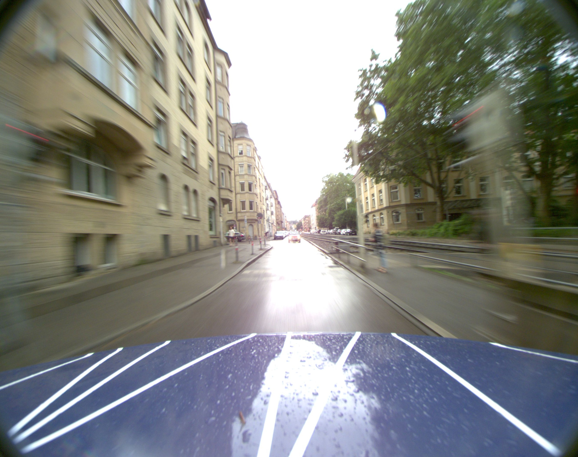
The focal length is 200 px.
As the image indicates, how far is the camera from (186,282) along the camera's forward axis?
7914 mm

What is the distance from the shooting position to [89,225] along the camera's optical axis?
6502mm

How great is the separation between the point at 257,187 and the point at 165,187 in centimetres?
2703

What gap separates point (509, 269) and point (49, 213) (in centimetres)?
961

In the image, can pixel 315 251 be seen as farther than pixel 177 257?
Yes

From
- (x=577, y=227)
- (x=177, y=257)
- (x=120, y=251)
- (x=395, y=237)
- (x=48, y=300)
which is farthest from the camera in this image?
(x=395, y=237)

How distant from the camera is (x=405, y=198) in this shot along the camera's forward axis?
33.1m

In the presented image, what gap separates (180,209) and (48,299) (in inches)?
292

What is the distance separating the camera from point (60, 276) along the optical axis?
5.57 meters

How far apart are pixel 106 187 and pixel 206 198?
307 inches

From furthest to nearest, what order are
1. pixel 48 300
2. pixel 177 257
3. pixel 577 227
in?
pixel 577 227 > pixel 177 257 > pixel 48 300

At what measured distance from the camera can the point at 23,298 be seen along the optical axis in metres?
4.77

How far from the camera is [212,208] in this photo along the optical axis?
17028 mm

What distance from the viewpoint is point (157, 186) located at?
10014 millimetres

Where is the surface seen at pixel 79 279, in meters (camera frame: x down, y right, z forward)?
(1.46, -6.31, 6.08)

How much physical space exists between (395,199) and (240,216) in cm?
2763

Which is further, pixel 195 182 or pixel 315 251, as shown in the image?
pixel 315 251

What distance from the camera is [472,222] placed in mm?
19420

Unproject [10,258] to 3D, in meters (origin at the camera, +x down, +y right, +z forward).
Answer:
(0.62, -6.37, 4.63)

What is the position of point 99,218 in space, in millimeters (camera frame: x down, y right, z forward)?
(-403, -6435, 6861)

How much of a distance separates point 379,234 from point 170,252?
36.6m

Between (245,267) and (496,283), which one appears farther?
(245,267)

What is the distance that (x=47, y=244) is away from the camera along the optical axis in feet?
17.6
